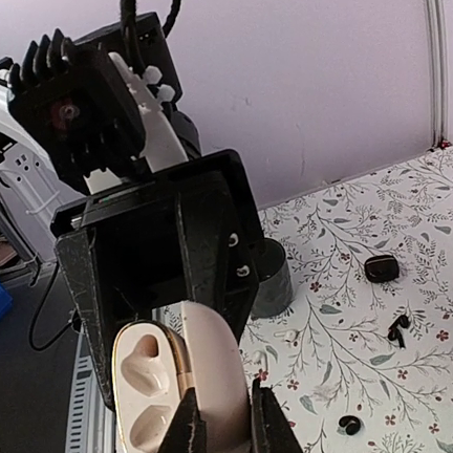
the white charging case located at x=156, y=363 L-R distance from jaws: 2.2 centimeters left
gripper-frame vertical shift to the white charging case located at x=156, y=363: 0.5 centimeters up
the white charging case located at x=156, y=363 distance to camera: 10.1 centimeters
